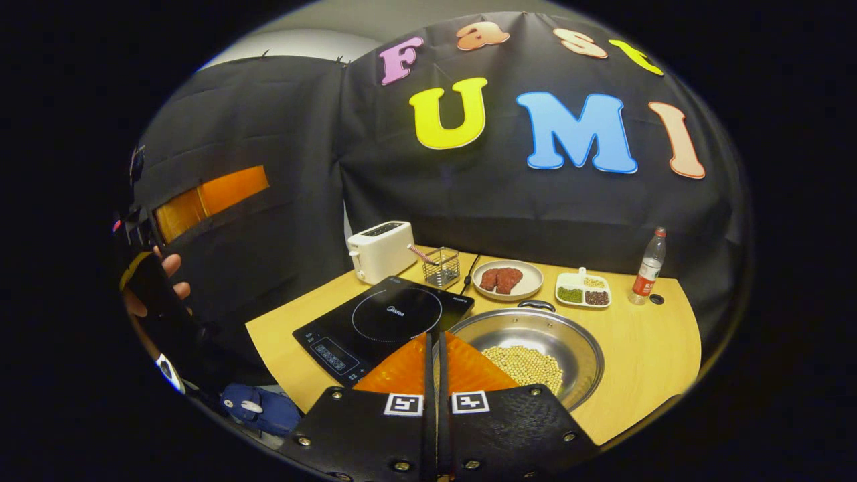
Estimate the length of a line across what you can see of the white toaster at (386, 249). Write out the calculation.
Actual size ~ 21.5 cm
Edges: (352, 264), (413, 239)
Apparent size = sqrt((413 - 352)**2 + (264 - 239)**2) = 66 px
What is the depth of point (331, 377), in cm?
28.2
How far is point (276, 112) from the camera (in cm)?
80.5
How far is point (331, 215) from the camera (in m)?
1.00
